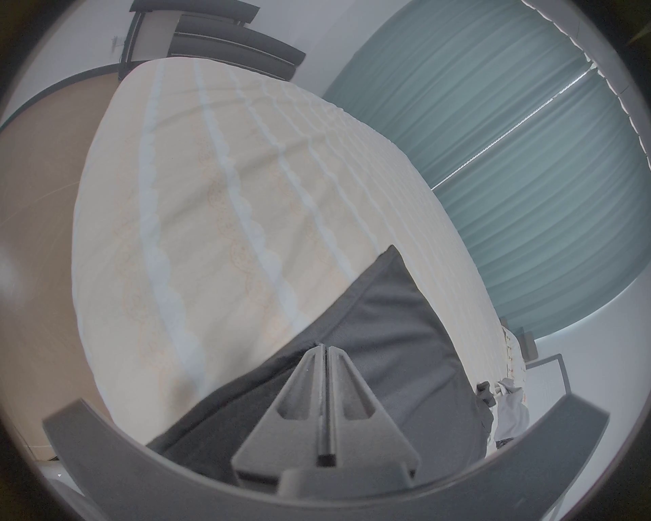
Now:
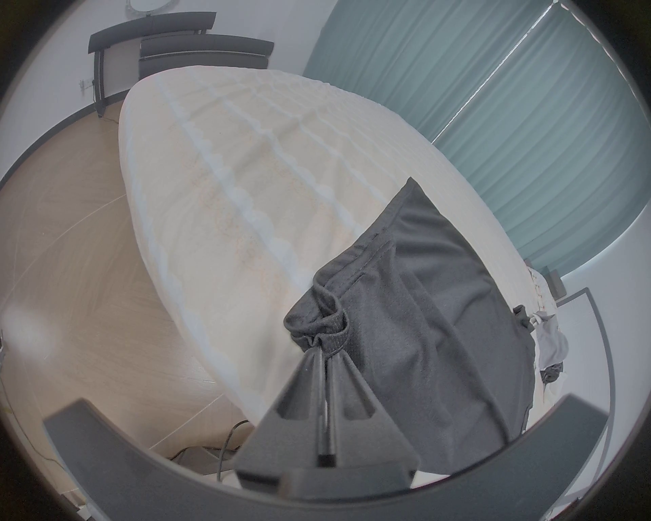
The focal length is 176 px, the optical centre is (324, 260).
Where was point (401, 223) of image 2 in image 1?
[363, 310]
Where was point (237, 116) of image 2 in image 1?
[207, 135]
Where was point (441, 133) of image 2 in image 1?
[444, 180]
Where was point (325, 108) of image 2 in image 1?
[324, 137]
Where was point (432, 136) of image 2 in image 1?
[435, 182]
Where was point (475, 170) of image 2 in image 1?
[471, 222]
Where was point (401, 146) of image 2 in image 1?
[397, 193]
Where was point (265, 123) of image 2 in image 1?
[235, 150]
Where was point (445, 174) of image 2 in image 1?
[437, 229]
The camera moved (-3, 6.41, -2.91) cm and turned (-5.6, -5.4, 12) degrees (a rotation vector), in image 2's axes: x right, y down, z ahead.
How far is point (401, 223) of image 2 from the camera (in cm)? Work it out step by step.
In image 1: (363, 310)
Lens distortion: small
With the camera's turn undone = (363, 310) rotated by (5.6, 5.4, -12) degrees = (388, 282)
Disparity in y = 282 - 223 = 59 px
Pixels from centre = 282 - 260 = 22 px
Depth = (focal length × move down - pixels from centre × move ahead) / disparity = (176 × 6.41 - 22 × (-2.91)) / 59 = (1128.16 - (-64.02)) / 59 = 1192.18 / 59 = 20.2 cm
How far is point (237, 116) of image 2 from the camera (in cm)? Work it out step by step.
In image 1: (207, 135)
Lens distortion: too large to triangulate
Depth ≈ 17.4 cm
